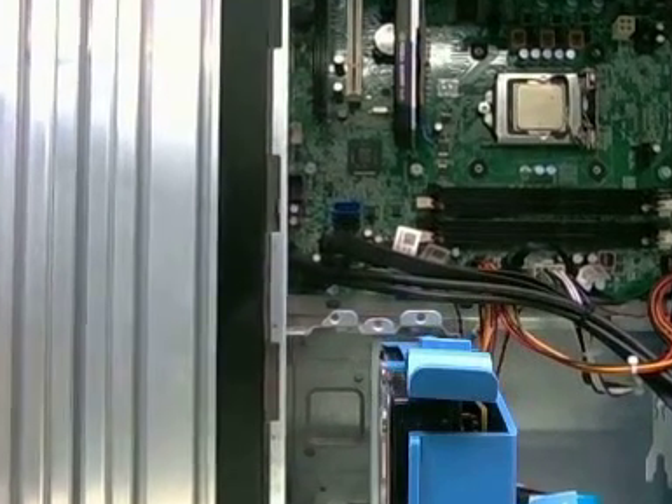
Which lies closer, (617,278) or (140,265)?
(617,278)

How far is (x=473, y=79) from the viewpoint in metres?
0.437

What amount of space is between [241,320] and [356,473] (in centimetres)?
20.0

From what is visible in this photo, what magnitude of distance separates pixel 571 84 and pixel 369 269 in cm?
18.0

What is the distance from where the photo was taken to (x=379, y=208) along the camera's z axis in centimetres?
43.2

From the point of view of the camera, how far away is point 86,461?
1.464ft

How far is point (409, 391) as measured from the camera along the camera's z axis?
0.123 metres

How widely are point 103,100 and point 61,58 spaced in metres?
0.040

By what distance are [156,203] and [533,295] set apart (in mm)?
247

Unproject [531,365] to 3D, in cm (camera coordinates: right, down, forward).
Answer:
(12.7, 7.3, 43.4)

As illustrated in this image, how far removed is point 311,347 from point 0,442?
0.209 meters

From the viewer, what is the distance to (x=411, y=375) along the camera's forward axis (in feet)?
0.404

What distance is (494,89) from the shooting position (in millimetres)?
433

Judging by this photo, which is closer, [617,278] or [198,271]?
[617,278]

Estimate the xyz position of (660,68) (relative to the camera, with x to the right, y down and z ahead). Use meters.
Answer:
(0.207, -0.117, 0.431)

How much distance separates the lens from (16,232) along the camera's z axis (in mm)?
466

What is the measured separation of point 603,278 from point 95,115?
339mm

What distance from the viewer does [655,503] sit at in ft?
1.373

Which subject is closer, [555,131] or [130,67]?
[555,131]

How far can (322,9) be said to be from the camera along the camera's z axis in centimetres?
44.6

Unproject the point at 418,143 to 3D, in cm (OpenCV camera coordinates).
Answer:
(5.2, -6.7, 43.5)
